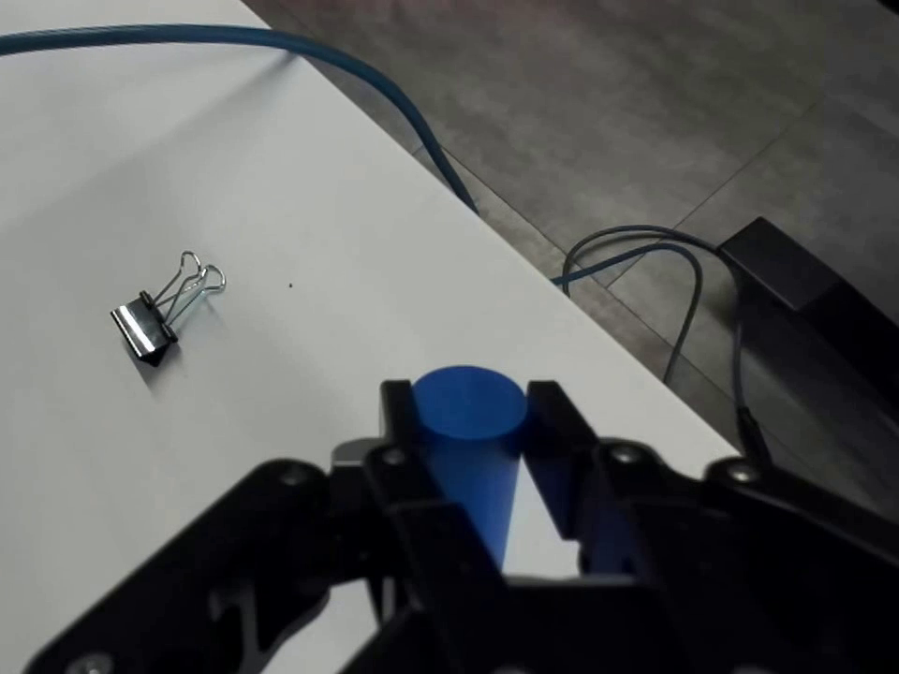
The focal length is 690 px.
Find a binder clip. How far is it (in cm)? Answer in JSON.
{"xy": [146, 316], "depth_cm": 34.0}
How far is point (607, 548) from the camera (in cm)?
11.4
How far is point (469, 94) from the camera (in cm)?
140.6
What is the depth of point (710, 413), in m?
1.022
